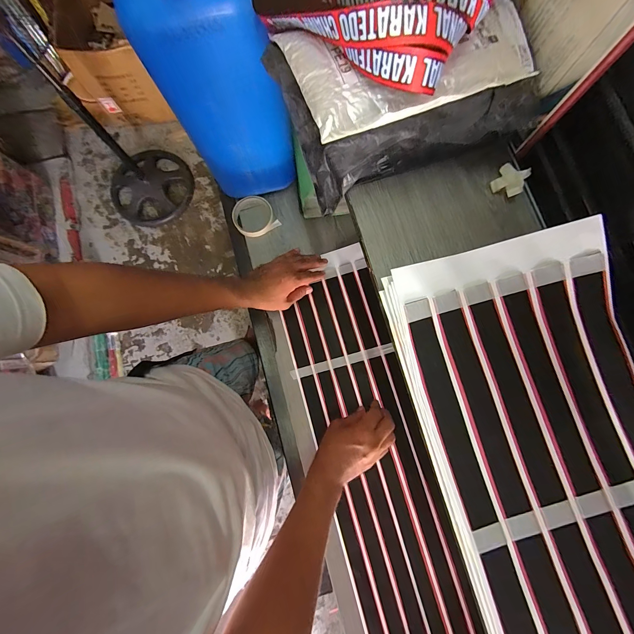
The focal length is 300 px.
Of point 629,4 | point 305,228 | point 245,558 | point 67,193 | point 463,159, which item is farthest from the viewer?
point 67,193

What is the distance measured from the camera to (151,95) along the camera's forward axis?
1.492 metres

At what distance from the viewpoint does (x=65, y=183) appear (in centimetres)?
155.7

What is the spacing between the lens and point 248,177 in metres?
0.611

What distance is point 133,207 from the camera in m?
1.569

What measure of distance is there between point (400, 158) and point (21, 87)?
223.9 cm

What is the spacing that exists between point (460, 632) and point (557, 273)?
23.20 inches

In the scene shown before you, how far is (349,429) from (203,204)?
4.752ft

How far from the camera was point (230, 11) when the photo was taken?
33.1cm

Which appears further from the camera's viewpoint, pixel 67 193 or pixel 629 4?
pixel 67 193

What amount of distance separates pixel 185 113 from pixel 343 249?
0.357 metres

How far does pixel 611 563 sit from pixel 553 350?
12.10 inches

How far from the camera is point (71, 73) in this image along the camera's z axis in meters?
1.531

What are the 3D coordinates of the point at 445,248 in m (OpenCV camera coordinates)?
(0.147, -0.078, 0.348)

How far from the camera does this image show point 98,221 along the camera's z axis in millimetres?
1567

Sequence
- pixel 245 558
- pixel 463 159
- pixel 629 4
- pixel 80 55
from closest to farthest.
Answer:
pixel 629 4 < pixel 463 159 < pixel 245 558 < pixel 80 55

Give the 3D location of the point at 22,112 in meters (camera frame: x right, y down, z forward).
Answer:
(-1.560, -1.082, 1.614)

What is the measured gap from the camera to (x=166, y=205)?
5.181ft

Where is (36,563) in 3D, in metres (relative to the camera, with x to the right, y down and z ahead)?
(-0.166, 0.146, 0.181)

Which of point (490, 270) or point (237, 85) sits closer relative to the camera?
point (490, 270)

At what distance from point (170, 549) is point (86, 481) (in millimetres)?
86

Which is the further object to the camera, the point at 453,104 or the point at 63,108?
the point at 63,108

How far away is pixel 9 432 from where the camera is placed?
0.669ft
